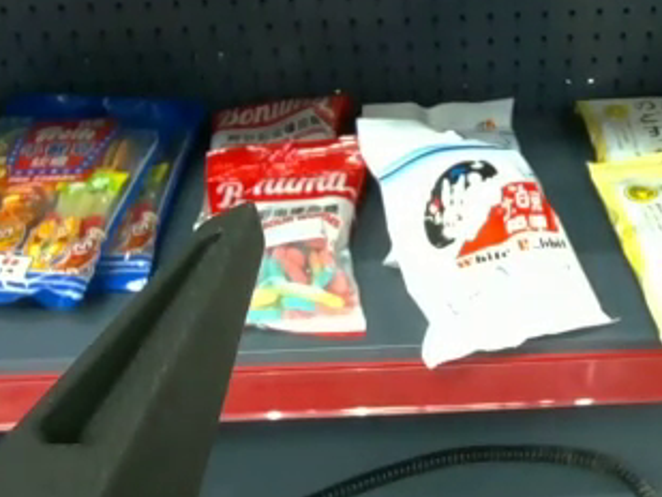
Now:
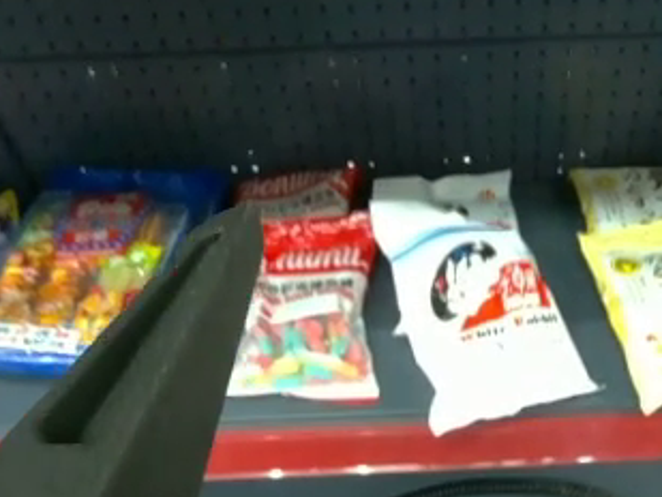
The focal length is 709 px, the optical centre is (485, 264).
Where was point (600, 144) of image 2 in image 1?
[611, 70]
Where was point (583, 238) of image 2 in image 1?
[593, 167]
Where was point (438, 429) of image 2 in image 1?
[432, 362]
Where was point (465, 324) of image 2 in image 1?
[463, 250]
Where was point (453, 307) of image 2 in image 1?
[449, 231]
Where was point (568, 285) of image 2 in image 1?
[577, 215]
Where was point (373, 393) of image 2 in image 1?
[360, 326]
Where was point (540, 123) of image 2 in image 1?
[546, 44]
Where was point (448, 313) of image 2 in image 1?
[444, 239]
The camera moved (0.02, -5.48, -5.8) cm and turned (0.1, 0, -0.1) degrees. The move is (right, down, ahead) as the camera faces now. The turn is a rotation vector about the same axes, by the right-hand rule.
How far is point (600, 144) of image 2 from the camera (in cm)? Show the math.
Same point in image 1: (611, 70)
Lens distortion: small
Corrected for the turn = (611, 70) rotated by (-0.1, 0, 0.1) degrees = (611, 72)
Disparity in y = 72 - 144 = -72 px
Pixels from centre = 72 - 264 = -192 px
Depth = (focal length · move down - pixels from centre · move ahead) / disparity = (709 · (-5.48) - (-192) · (-5.8)) / (-72) = (-3885.32 - 1113.6) / (-72) = -4998.92 / (-72) = 69.4 cm
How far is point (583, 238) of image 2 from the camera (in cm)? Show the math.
Same point in image 1: (593, 167)
Lens distortion: small
Corrected for the turn = (593, 167) rotated by (-0.1, 0, 0.1) degrees = (593, 168)
Disparity in y = 168 - 238 = -70 px
Pixels from centre = 168 - 264 = -96 px
Depth = (focal length · move down - pixels from centre · move ahead) / disparity = (709 · (-5.48) - (-96) · (-5.8)) / (-70) = (-3885.32 - 556.8) / (-70) = -4442.12 / (-70) = 63.5 cm
